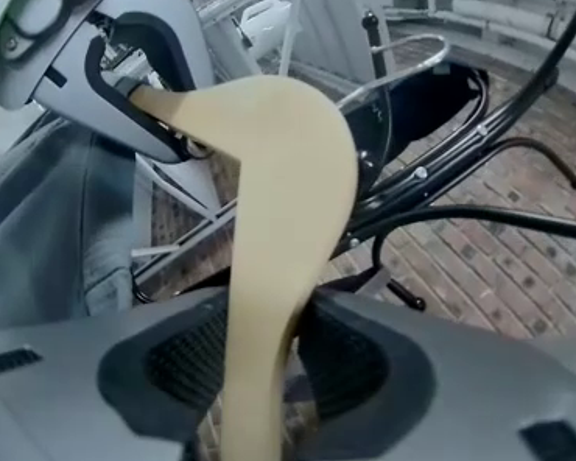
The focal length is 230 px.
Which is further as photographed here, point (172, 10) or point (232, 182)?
point (232, 182)

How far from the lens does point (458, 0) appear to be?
61.7 centimetres

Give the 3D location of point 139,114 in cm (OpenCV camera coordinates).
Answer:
(-8.5, -6.2, 10.7)

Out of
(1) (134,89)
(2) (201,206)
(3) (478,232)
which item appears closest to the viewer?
(1) (134,89)

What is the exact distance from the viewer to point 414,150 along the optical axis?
77.7cm

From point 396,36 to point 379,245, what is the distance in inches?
62.37

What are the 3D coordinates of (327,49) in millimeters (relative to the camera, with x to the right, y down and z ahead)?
(204, -832, 875)

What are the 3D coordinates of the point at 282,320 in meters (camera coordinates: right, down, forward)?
(-0.002, 0.034, 0.091)

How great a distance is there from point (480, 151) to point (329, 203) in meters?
0.243

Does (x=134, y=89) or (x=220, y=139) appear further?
(x=134, y=89)

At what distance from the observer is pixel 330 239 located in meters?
0.090

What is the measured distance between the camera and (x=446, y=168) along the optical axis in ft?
0.712

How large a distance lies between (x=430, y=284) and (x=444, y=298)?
5.2 cm

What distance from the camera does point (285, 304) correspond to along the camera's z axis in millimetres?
91

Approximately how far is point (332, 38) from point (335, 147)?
3.421 ft

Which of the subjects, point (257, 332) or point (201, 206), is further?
point (201, 206)

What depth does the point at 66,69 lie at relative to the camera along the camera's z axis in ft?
0.221

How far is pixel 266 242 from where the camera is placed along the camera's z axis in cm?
9.4

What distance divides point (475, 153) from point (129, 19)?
323 mm

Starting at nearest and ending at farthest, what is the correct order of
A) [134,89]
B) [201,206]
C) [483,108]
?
[134,89] < [483,108] < [201,206]

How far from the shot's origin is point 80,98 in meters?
0.080

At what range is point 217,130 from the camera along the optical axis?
97 mm

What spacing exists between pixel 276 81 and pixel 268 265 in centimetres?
8.7
